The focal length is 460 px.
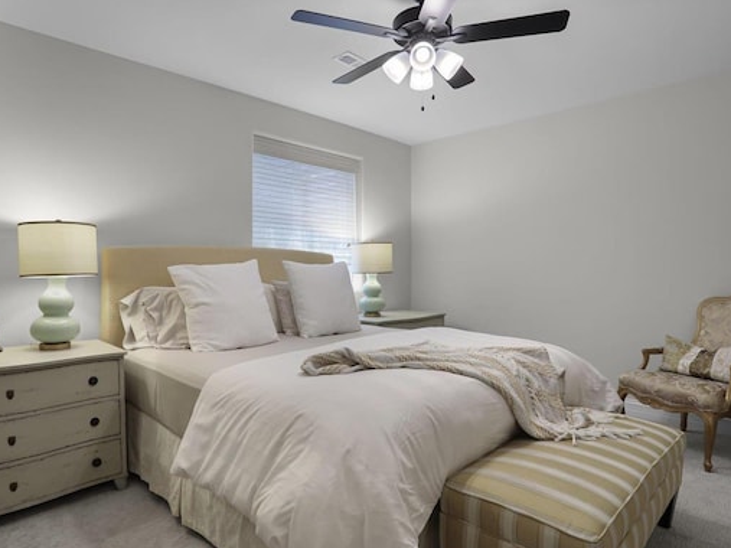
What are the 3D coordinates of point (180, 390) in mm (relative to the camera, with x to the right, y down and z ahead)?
(-836, 524, 2019)

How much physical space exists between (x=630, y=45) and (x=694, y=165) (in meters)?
1.17

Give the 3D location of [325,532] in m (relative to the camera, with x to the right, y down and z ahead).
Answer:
(-0.11, 0.68, 1.21)

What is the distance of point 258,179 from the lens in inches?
147

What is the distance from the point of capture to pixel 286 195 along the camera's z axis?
3.96 m

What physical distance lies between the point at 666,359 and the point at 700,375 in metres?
0.22

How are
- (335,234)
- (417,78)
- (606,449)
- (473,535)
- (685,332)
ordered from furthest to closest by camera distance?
(335,234) → (685,332) → (417,78) → (606,449) → (473,535)

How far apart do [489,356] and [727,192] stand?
2.67 meters

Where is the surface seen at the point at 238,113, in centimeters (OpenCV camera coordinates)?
(-99, -125, 349)

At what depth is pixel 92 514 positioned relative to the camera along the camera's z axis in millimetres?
2050

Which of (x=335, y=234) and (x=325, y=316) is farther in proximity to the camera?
(x=335, y=234)

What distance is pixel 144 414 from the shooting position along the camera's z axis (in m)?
2.32

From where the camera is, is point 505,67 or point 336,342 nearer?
point 336,342

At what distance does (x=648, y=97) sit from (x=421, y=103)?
172 cm

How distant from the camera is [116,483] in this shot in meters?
2.29

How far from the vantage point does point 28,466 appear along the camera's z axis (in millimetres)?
1984

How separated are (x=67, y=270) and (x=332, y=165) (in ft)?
8.59

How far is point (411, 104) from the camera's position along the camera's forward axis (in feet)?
12.7

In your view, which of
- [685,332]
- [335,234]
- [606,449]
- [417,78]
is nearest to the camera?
[606,449]

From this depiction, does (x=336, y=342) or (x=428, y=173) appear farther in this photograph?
(x=428, y=173)

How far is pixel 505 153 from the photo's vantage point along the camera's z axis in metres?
4.48

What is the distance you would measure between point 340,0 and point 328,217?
2.19m

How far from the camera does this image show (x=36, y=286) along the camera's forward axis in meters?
2.54
